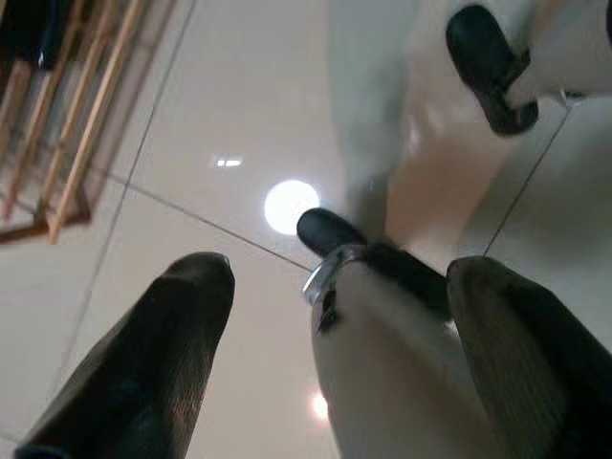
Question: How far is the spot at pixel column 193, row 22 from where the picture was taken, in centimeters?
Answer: 60.2 cm

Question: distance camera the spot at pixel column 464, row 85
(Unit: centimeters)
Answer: 60.1 cm

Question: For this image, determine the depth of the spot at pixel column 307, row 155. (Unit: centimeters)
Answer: 63.5 cm

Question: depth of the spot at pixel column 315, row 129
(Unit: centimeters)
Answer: 62.8 cm

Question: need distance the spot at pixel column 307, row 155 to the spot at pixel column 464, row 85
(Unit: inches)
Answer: 10.6 in

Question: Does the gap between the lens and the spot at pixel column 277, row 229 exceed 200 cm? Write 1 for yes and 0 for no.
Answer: 0

